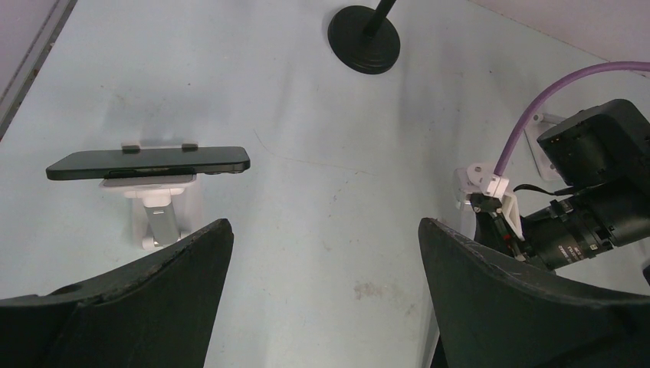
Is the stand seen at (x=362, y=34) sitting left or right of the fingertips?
The stand seen at (x=362, y=34)? right.

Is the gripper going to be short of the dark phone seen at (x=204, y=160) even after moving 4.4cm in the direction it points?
Yes.

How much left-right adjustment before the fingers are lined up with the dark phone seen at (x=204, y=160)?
From here, 10.0cm left.

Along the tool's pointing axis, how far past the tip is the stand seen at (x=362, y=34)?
About 38.8cm.

